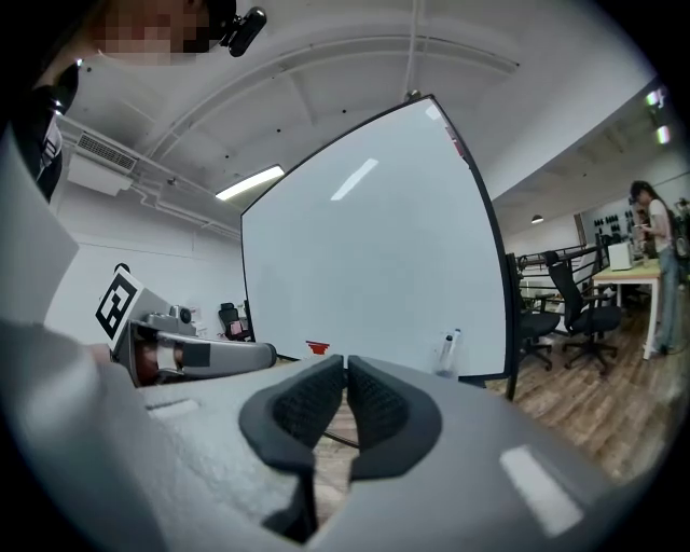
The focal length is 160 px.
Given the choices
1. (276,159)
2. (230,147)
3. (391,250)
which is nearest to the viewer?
(391,250)

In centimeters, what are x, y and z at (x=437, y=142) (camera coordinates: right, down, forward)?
(27.0, -38.8, 36.2)

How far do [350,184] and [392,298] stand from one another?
1.325 ft

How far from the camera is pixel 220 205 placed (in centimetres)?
306.6

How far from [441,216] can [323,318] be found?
51.6 centimetres

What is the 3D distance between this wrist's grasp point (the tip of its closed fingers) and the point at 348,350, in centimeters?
49.2

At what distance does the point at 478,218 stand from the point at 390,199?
0.812 ft

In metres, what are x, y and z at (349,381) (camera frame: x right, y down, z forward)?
(0.003, 0.075, 0.102)

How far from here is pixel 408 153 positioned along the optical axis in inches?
16.19

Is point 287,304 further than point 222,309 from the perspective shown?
No

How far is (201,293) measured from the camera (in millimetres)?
2632

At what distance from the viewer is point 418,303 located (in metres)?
0.423

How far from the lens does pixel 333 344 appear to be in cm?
58.0

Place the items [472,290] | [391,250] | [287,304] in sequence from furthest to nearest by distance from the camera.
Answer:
[287,304] > [391,250] > [472,290]

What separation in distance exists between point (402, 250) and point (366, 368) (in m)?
0.400

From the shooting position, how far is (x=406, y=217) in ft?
1.413

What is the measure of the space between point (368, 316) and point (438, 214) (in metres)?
0.365

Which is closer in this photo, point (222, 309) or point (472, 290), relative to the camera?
point (472, 290)

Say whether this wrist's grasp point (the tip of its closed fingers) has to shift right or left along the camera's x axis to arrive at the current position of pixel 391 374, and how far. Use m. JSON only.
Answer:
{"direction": "right", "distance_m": 0.033}

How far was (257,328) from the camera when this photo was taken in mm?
882

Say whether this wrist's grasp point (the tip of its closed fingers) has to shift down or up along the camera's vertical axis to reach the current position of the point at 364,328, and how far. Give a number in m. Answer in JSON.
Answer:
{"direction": "down", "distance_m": 0.123}

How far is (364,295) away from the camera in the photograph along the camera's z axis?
0.510 metres

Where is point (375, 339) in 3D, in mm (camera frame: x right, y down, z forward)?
(96, 206, 492)

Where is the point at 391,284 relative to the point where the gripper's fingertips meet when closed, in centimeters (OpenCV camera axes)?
(14.3, -2.5, 35.7)

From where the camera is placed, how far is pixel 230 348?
0.113 meters

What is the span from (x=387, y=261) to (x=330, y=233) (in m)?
0.235

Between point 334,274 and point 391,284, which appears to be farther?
point 334,274
